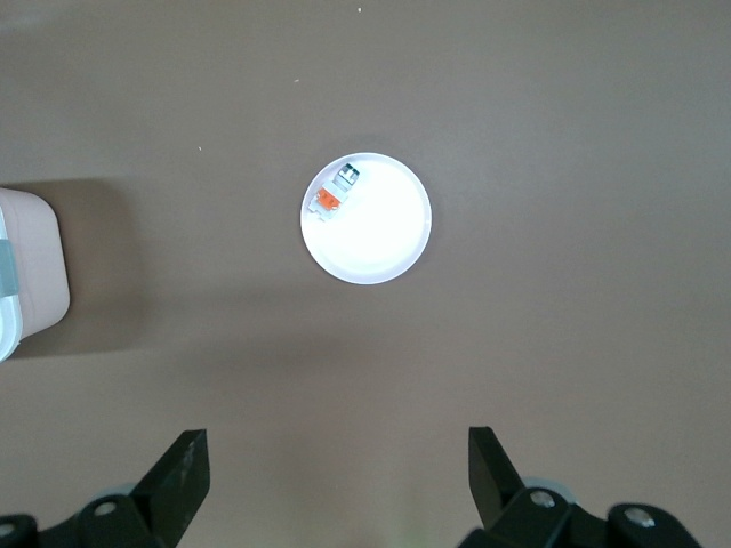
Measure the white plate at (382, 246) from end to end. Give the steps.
Actual size: about 18.6 cm
Edge pixels: (300, 219), (432, 219)
Size in pixels = 432 - 300 = 132 px
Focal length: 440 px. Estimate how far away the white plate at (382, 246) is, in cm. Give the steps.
Depth = focal length * actual size / size in pixels = 440 * 18.6 / 132 = 62.0 cm
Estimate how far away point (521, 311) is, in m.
0.66
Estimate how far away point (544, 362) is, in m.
0.67
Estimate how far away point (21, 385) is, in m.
0.67
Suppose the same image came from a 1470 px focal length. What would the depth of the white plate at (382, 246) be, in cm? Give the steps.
Depth = focal length * actual size / size in pixels = 1470 * 18.6 / 132 = 207.1 cm
